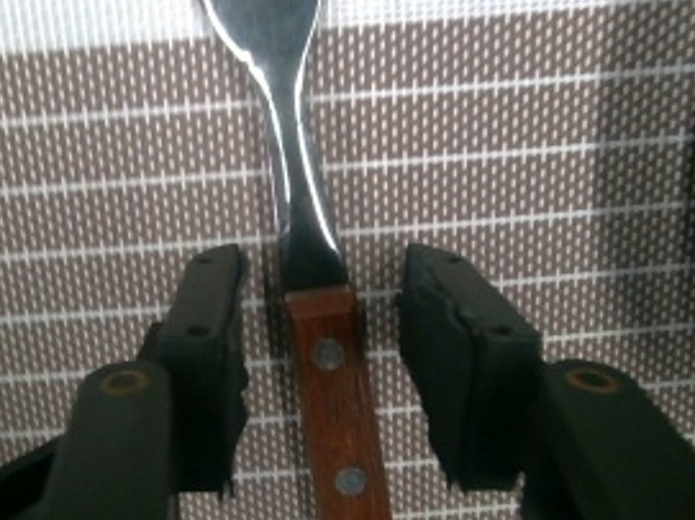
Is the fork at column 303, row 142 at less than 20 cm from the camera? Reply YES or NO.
YES

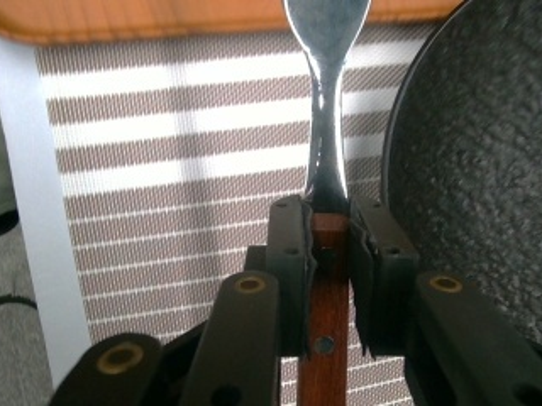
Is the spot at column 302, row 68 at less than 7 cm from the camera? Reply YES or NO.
NO

